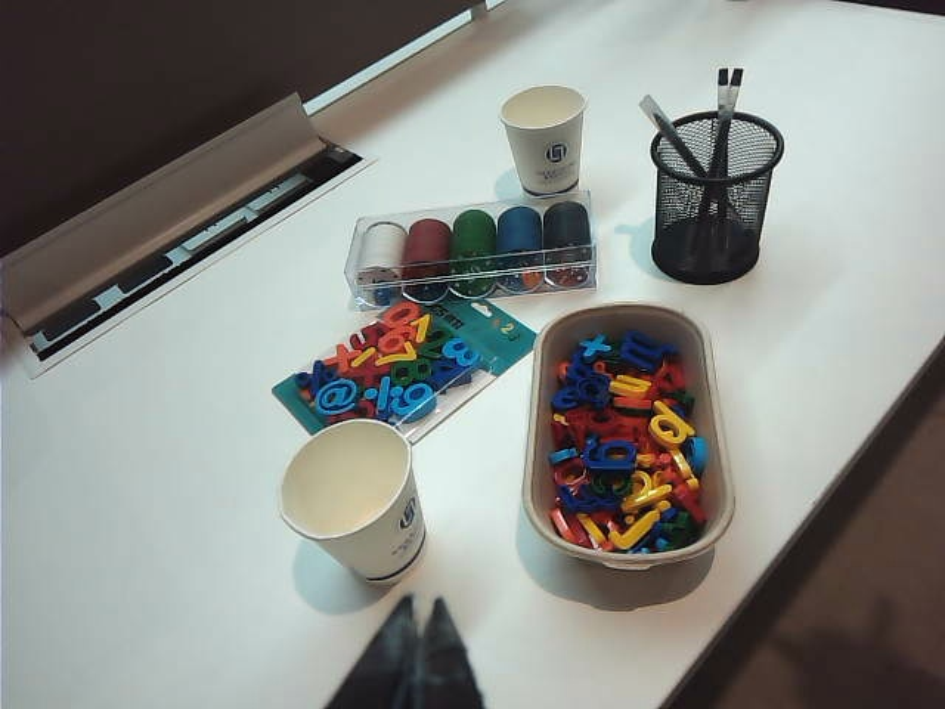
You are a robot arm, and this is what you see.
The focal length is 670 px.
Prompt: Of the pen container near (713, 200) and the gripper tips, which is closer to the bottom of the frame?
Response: the gripper tips

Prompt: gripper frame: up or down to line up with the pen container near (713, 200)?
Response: down

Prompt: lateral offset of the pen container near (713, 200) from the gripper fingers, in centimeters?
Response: right by 16.6 cm

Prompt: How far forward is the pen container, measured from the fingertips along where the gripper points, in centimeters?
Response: about 40.4 cm

